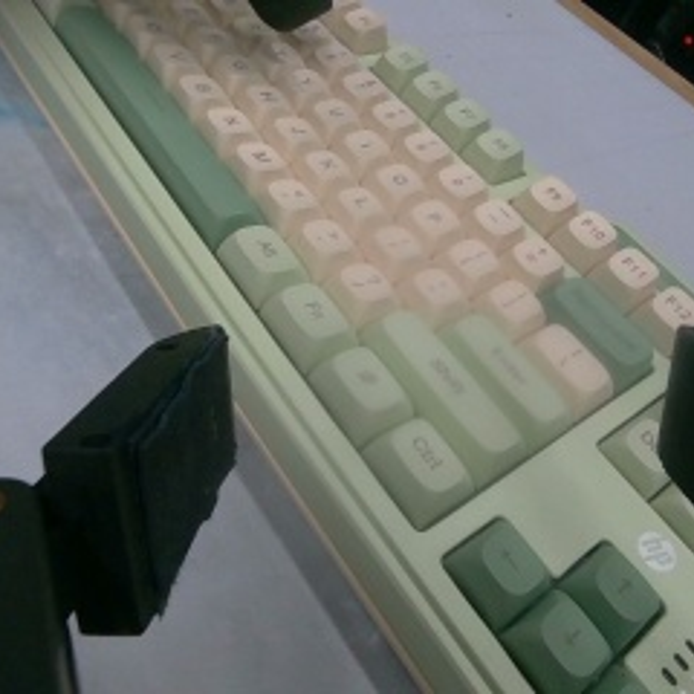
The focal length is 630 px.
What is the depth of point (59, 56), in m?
0.207
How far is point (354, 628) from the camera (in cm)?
14.3
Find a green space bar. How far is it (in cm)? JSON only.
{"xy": [218, 206], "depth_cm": 17.4}
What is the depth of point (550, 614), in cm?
12.8
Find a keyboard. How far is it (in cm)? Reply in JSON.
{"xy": [452, 313], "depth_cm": 17.6}
